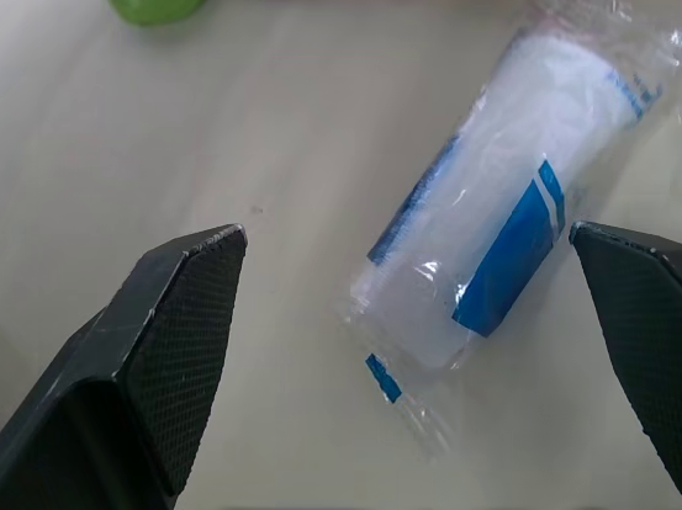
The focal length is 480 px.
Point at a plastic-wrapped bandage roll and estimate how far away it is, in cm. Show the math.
Location: (502, 251)
Endpoints: (433, 163), (556, 240)
Span in the image = √((556 − 433)² + (240 − 163)²) = 145 px
True span ≈ 3.8 cm
Depth = focal length × true span / span in the image = 480 × 3.8 / 145 = 12.6 cm
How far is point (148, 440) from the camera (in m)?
0.060
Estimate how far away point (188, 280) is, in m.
0.073
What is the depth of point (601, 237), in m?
0.091
